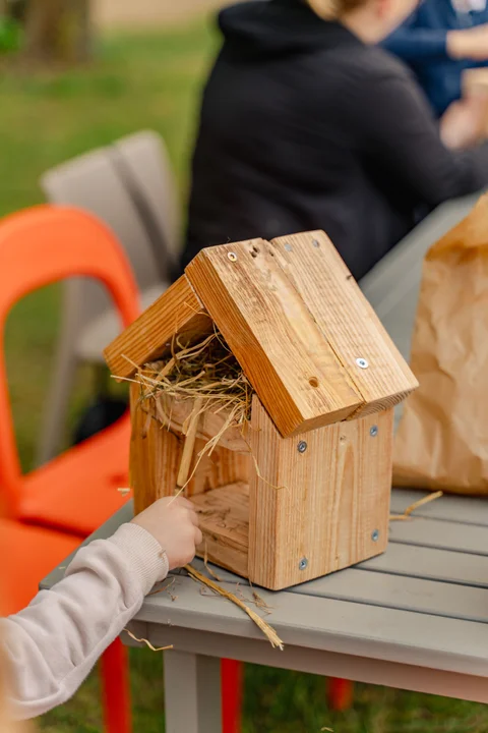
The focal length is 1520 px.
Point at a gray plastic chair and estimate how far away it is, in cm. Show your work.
Pixel: (137, 229)
Endpoints: (49, 458), (143, 131)
Size in the image = √((143 - 49)² + (458 - 131)²) = 340 px
True size ≈ 54.0 cm
Depth = focal length · true size / size in the image = 1520 · 54.0 / 340 = 241.4 cm
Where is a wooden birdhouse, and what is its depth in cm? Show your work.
Pixel: (267, 408)
Endpoints: (231, 246), (307, 579)
Size in the image = √((307 - 231)² + (579 - 246)²) = 342 px
True size ≈ 24.9 cm
Depth = focal length · true size / size in the image = 1520 · 24.9 / 342 = 110.7 cm
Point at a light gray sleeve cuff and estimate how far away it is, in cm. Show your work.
Pixel: (141, 554)
Endpoints: (122, 524), (159, 580)
Size in the image = √((159 - 122)² + (580 - 524)²) = 67 px
True size ≈ 4.8 cm
Depth = focal length · true size / size in the image = 1520 · 4.8 / 67 = 108.9 cm
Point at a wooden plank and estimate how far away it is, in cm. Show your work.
Pixel: (273, 337)
Endpoints: (212, 247), (330, 423)
Size in the image = √((330 - 212)² + (423 - 247)²) = 212 px
True size ≈ 14.9 cm
Depth = focal length · true size / size in the image = 1520 · 14.9 / 212 = 106.8 cm
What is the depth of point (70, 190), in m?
2.266
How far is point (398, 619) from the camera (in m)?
1.067
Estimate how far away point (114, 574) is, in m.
1.079
